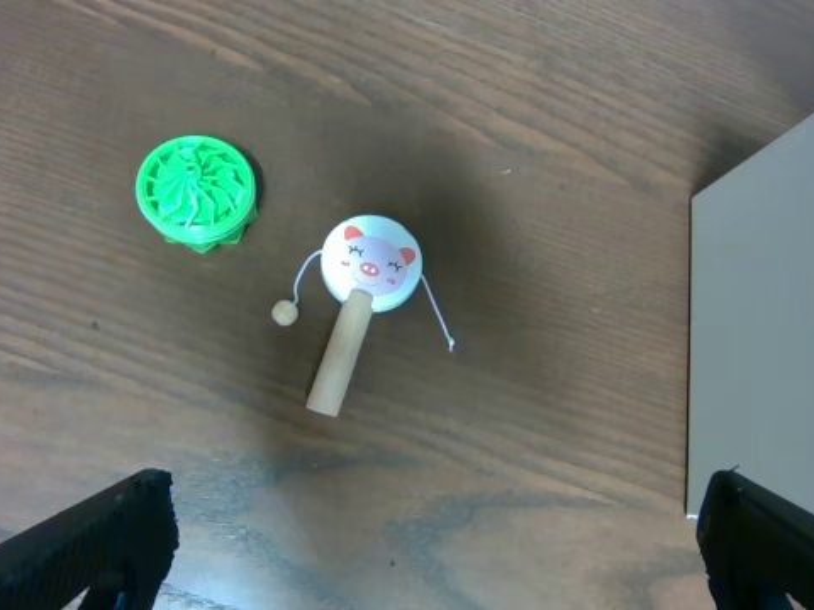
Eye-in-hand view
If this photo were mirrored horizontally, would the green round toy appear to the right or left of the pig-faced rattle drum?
Right
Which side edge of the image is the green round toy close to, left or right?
Left
